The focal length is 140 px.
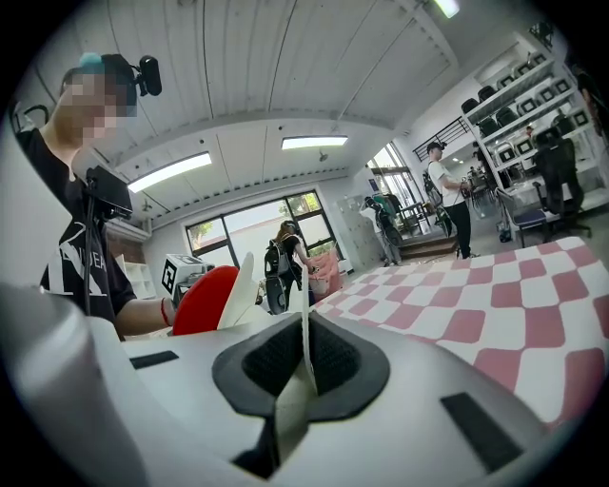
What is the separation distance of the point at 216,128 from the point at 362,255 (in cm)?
359.9

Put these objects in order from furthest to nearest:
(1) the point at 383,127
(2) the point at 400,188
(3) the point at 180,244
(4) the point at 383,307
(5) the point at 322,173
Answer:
(2) the point at 400,188, (5) the point at 322,173, (3) the point at 180,244, (1) the point at 383,127, (4) the point at 383,307

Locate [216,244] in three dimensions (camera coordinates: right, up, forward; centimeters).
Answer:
(-211.6, -5.8, 307.1)

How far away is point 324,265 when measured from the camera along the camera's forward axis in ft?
7.605

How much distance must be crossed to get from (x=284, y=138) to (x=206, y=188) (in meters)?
1.917

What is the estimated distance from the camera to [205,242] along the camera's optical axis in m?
2.999

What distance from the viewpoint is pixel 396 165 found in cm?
517.1

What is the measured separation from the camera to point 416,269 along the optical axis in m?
0.461

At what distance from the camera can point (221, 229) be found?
3.145m

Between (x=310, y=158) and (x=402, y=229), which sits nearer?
(x=310, y=158)

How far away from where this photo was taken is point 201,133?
4.072 ft

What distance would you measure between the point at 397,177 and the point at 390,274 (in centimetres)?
620.9

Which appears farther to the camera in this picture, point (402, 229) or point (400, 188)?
point (400, 188)

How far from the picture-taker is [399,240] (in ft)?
9.062

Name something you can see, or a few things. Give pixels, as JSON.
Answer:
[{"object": "thin white strap", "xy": [305, 328]}, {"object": "red bow", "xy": [205, 301]}]

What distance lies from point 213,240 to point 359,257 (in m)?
3.496

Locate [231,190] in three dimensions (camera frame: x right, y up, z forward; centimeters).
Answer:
(-171.8, 119.6, 299.6)

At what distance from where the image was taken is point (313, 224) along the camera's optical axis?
3.960m
